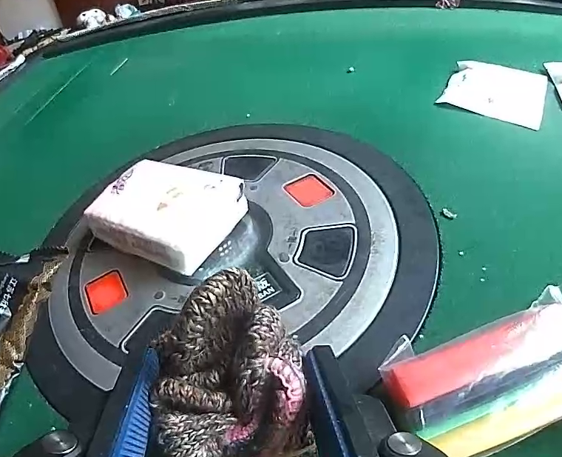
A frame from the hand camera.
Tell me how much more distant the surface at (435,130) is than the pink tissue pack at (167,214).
64 millimetres
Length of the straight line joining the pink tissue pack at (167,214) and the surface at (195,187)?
21 millimetres
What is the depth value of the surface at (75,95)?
420 millimetres
